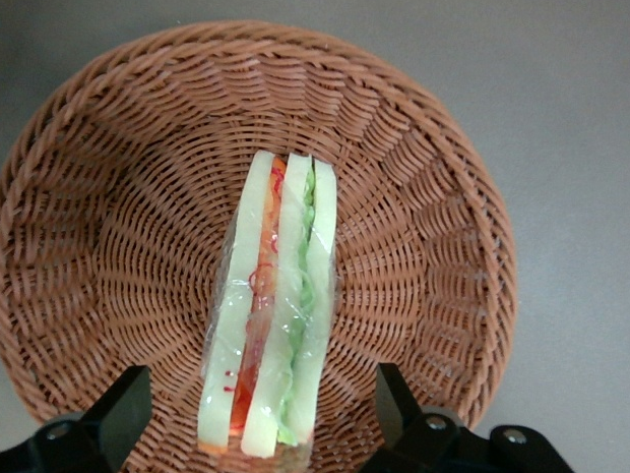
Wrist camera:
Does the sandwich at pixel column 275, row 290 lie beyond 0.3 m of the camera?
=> no
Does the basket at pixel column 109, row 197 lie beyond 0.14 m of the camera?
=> yes
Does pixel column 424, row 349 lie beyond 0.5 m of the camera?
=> no
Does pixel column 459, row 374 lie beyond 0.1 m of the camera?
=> yes
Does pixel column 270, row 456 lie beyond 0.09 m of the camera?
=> yes
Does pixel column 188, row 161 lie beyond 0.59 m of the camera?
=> no
